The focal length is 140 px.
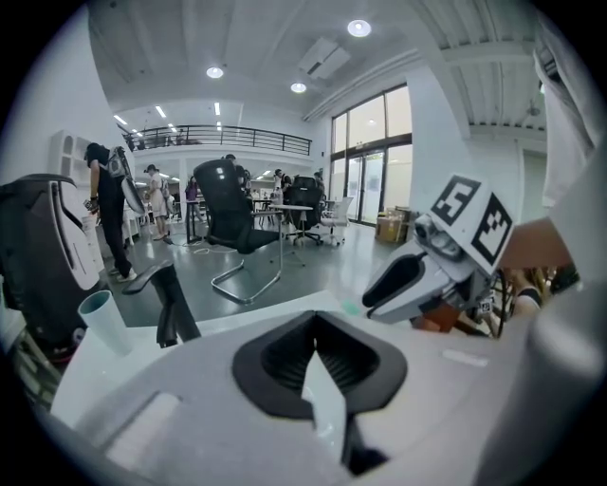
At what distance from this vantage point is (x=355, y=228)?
395.0cm

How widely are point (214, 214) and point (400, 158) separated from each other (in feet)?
13.996

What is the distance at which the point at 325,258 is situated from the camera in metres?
1.870

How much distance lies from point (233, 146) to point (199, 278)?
489.8cm

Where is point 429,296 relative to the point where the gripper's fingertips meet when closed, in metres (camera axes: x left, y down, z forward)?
(-0.112, 0.002, 0.004)

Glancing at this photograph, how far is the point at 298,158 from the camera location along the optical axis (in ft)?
17.684

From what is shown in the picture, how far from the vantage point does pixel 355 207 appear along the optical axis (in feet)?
15.219

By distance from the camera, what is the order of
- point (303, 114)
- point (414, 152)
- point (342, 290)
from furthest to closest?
point (303, 114), point (414, 152), point (342, 290)

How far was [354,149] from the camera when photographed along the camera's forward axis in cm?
413.8

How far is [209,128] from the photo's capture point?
3714 mm

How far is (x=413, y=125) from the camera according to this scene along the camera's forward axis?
232.4 cm

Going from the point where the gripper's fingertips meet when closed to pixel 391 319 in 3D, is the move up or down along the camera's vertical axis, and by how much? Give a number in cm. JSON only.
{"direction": "down", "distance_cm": 3.5}

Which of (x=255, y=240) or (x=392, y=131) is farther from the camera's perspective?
(x=392, y=131)

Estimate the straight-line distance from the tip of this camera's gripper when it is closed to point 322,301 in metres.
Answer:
0.280

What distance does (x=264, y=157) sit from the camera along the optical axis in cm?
473.7

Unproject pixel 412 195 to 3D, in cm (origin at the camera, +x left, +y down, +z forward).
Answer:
(-237.2, -108.1, 282.2)

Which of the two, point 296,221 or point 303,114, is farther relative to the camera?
point 303,114

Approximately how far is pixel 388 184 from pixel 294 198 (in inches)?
120.85

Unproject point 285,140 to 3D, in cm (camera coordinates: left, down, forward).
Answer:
(96.7, -410.7, 509.2)

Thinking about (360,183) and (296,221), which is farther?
(360,183)

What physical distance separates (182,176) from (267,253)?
4.513 meters

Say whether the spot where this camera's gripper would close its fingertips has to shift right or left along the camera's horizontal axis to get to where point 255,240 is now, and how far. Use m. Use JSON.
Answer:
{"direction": "left", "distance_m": 0.412}

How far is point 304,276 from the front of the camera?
1420 mm

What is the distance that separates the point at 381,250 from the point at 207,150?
583.6cm

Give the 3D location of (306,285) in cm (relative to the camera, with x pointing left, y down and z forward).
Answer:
(2.6, 40.2, 127.9)

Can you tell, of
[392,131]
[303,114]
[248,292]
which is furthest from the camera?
[303,114]

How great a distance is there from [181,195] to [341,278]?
17.711 ft
